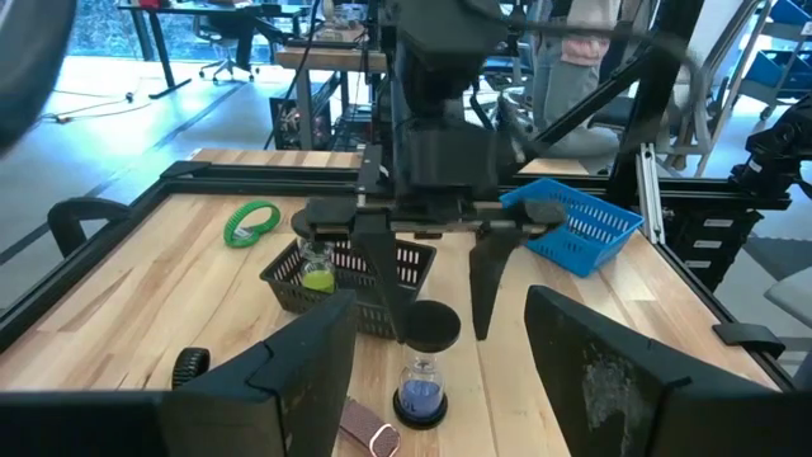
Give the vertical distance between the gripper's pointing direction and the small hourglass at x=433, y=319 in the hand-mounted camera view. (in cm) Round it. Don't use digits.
Down: eleven centimetres
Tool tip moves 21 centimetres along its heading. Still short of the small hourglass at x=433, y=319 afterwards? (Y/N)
N
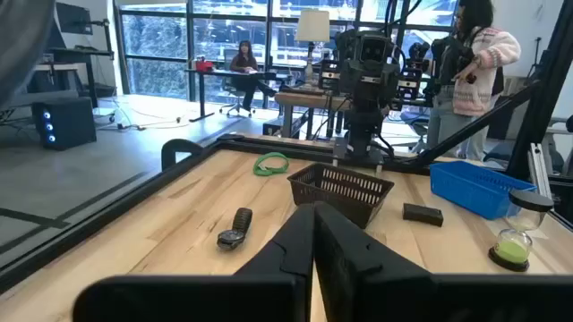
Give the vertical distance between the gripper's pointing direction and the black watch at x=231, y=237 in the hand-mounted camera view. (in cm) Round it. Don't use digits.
Down: seventeen centimetres
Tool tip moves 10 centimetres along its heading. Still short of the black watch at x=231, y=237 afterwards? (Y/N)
Y
